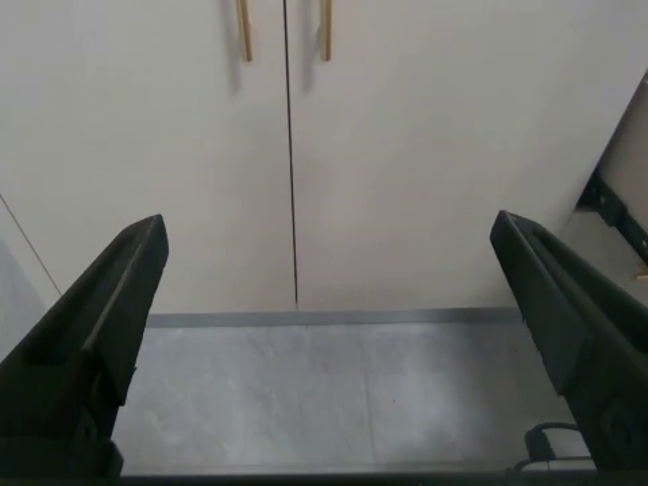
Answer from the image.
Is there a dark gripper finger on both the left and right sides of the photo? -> Yes, a dark gripper finger is visible on each side.
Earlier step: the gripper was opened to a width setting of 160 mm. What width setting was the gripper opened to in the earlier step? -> The gripper was opened to a width setting of 160 mm.
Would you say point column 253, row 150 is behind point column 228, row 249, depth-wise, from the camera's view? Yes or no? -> no
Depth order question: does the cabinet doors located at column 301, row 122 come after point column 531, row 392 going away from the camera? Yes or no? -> no
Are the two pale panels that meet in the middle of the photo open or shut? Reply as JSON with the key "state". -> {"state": "shut"}
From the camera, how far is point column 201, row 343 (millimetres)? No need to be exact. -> 918 mm
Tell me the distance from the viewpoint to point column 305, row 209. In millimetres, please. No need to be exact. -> 661 mm
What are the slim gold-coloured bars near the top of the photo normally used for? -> They are handles, normally used for pulling something open or shut.
